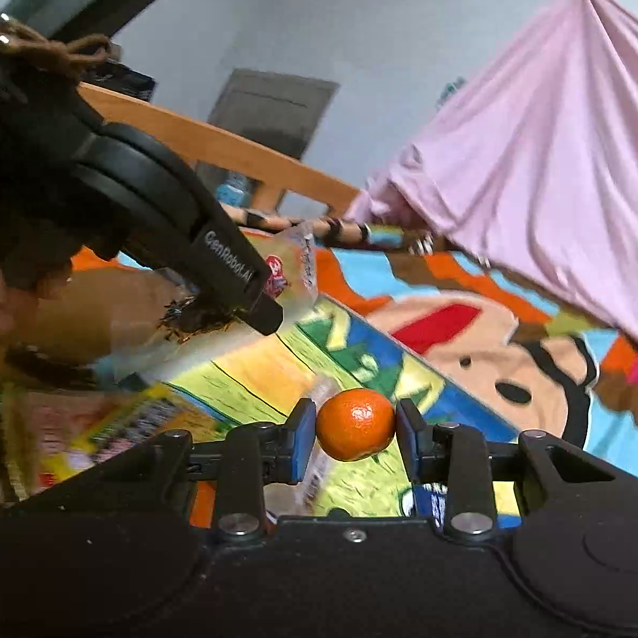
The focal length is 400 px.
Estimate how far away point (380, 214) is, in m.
0.786
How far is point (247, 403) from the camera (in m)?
0.319
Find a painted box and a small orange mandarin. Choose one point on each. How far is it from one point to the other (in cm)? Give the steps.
Painted box: at (256, 378), depth: about 34.8 cm
Small orange mandarin: at (355, 424), depth: about 13.8 cm
Offset in the image plane: about 9.1 cm
Depth offset = 34.8 - 13.8 = 21.0 cm
Straight-line distance = sqrt(offset in the image plane^2 + depth offset^2) = sqrt(9.1^2 + 21.0^2) = 22.9 cm
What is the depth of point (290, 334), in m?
0.421
